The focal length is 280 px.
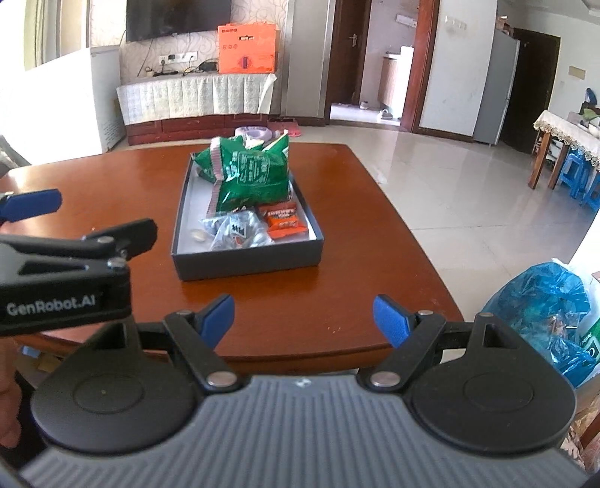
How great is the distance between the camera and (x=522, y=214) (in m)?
1.524

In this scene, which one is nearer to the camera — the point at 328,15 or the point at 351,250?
the point at 351,250

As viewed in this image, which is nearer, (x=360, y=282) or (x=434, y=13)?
(x=360, y=282)

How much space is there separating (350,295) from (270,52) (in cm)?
184.3

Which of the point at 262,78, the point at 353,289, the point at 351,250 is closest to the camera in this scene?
the point at 353,289

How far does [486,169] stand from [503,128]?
2.224 metres

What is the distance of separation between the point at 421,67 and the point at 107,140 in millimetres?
2883

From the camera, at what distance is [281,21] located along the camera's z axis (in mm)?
1816

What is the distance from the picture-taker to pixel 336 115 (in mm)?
2869

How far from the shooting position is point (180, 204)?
374 mm

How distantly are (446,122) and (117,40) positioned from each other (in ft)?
11.206

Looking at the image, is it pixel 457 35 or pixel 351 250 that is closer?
pixel 351 250

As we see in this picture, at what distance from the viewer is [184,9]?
1528 mm

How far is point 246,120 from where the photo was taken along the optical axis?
1.918 meters

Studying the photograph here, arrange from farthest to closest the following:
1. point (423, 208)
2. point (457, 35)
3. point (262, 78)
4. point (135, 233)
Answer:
1. point (457, 35)
2. point (262, 78)
3. point (423, 208)
4. point (135, 233)

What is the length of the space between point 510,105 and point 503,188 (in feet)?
8.659

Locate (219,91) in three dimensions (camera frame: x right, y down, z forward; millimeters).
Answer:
(-609, -988, 1726)

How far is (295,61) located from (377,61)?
72.87 inches

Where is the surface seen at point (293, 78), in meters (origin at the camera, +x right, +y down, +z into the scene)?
(-0.104, -1.290, 2.098)

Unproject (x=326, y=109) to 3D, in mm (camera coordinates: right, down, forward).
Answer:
(189, -1097, 2339)

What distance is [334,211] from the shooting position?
0.458 meters

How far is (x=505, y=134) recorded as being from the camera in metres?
3.408

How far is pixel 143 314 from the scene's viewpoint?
0.876 feet
